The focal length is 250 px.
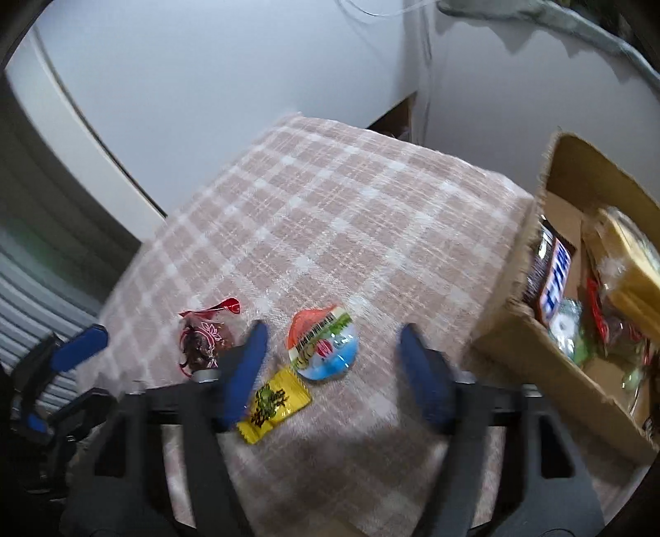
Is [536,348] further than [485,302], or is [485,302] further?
[485,302]

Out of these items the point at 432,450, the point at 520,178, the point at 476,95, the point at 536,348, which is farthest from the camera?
the point at 520,178

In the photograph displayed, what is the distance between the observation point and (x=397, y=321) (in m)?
0.140

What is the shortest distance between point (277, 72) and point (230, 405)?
34.2cm

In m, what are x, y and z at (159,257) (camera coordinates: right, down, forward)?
(-0.169, -0.004, 0.209)

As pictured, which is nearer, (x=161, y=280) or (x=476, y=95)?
(x=161, y=280)

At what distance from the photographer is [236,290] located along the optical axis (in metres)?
0.173

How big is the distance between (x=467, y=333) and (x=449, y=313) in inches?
0.65

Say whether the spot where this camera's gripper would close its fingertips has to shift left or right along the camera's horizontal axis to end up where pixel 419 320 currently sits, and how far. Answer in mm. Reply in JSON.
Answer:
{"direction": "right", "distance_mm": 49}

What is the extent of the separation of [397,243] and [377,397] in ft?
0.319

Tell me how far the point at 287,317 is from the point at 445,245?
4.40 inches

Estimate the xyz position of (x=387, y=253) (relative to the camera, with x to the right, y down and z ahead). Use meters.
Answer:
(0.036, -0.006, 0.163)

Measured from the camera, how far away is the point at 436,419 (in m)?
0.064

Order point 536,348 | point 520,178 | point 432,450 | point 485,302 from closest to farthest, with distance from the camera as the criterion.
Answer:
point 536,348
point 432,450
point 485,302
point 520,178

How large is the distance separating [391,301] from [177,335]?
0.517 feet

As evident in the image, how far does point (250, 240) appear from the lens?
19.3 cm

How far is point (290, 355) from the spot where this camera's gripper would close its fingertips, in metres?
0.029

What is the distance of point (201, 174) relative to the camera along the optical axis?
258mm

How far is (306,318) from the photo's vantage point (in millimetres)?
142

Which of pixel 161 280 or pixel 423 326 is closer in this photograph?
pixel 423 326

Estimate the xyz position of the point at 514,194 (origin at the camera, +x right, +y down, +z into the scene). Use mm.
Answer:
(148, -54, 162)

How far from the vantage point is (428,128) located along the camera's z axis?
0.597 metres

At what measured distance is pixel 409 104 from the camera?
55.8 cm

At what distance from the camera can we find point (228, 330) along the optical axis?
138 mm

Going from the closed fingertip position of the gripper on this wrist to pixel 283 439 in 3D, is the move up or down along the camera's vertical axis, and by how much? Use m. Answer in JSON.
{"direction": "down", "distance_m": 0.063}

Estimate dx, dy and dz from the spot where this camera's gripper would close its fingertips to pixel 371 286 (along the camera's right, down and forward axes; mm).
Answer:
(23, -21, 25)

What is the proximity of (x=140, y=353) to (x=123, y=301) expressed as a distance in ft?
0.238
